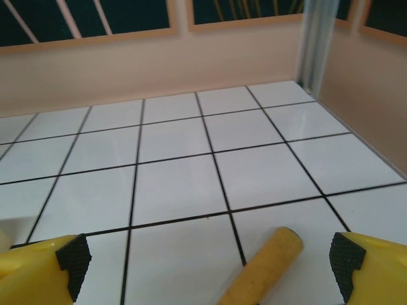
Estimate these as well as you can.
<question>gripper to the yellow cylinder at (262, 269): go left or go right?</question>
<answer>Right.</answer>
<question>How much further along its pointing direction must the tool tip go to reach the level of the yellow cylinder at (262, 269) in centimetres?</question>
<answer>5.9 cm.</answer>
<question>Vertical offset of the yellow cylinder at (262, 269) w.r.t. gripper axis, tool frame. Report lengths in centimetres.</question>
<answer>Down: 8.5 cm.</answer>
